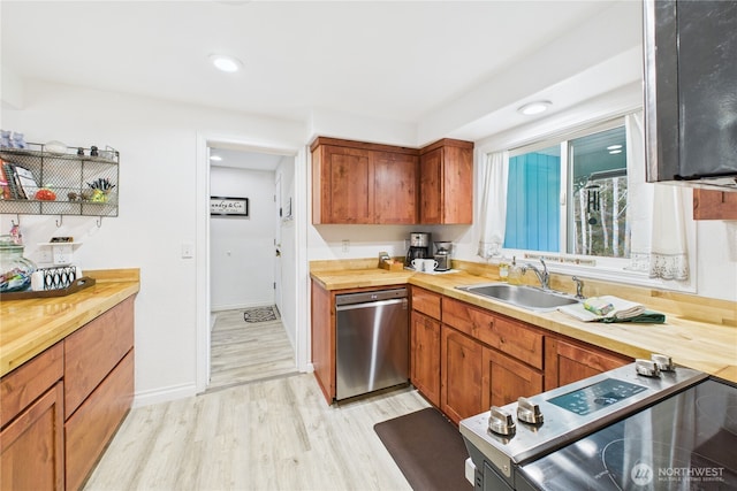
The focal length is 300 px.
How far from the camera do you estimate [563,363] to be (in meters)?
1.36

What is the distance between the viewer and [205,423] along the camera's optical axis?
6.78 ft

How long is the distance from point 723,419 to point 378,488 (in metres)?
1.45

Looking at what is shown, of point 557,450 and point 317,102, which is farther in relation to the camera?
point 317,102

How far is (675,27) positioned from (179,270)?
9.23ft

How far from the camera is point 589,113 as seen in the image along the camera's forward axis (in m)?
1.87

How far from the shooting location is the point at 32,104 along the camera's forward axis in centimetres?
204

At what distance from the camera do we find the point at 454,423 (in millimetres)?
2043

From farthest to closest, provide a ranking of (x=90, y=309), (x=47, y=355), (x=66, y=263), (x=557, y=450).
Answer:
(x=66, y=263)
(x=90, y=309)
(x=47, y=355)
(x=557, y=450)

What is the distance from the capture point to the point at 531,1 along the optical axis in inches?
53.7

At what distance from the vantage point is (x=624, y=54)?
1373 millimetres

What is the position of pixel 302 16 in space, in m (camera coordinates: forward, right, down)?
(1.46, -0.32, -1.12)

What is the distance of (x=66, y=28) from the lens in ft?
5.07

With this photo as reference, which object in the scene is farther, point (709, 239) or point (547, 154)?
point (547, 154)

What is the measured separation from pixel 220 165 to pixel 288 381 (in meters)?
3.63

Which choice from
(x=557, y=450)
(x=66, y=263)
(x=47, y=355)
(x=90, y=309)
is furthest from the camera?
(x=66, y=263)

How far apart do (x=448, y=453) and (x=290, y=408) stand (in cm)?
115

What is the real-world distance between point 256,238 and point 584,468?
5.09m

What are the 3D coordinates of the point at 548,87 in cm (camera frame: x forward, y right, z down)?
(169, 102, -89)

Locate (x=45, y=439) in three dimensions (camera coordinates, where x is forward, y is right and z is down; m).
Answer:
(1.20, -1.29, 0.78)

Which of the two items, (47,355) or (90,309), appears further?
(90,309)

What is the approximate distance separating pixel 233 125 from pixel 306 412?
2.36m

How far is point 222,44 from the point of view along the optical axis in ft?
5.46
